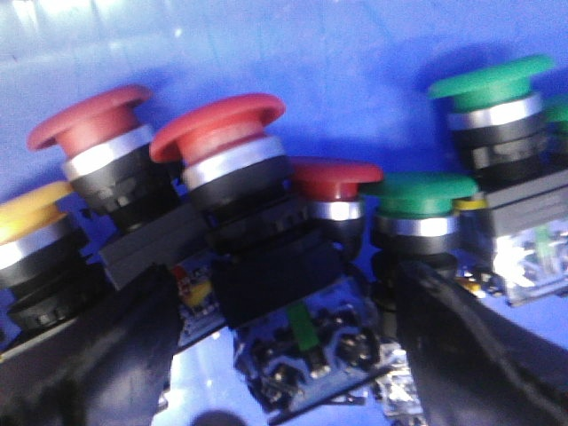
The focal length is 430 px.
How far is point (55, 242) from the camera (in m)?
0.126
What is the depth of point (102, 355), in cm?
7.2
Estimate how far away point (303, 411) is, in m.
0.106
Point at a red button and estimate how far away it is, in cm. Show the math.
Location: (99, 119)
Opposite edges: (32, 149), (151, 94)
Size in pixels = sqrt((151 - 32)**2 + (149 - 94)**2) = 131 px
Physical size ~ 3.7 cm
Depth = focal length * physical size / size in pixels = 430 * 3.7 / 131 = 12.1 cm
